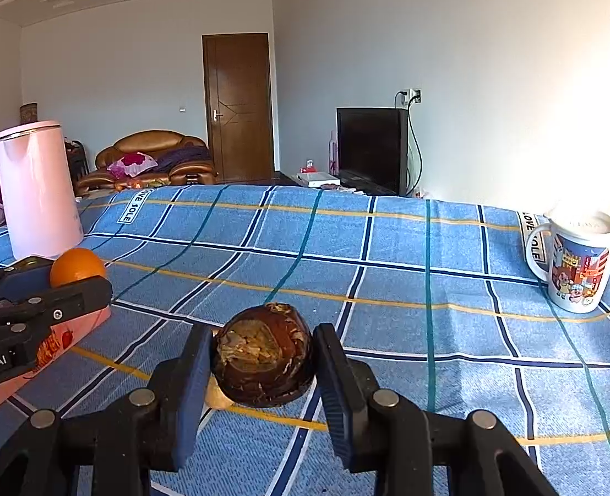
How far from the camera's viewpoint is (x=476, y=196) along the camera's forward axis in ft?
4.36

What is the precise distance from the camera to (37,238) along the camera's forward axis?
0.40m

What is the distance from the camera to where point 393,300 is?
326 mm

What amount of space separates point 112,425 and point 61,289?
110 mm

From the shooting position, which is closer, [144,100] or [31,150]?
[31,150]

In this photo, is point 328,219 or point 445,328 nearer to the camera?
point 445,328

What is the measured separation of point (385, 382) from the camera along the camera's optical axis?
220 millimetres

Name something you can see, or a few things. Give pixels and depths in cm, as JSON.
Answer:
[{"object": "dark brown fruit", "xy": [263, 356], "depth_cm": 10.2}]

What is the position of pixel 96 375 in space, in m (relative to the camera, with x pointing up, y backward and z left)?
(-0.100, -0.213, 0.158)

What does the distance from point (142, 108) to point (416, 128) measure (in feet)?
11.55

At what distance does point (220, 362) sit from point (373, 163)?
1840 mm

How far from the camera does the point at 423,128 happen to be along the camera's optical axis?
63.20 inches

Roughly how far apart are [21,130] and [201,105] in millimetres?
4092

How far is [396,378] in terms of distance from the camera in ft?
0.73

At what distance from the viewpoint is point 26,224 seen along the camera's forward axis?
0.39 m

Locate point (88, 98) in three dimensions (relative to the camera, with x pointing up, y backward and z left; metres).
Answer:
(1.942, -3.368, 2.708)

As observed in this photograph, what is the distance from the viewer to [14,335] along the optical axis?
0.09 meters

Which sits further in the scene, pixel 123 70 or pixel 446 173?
pixel 123 70
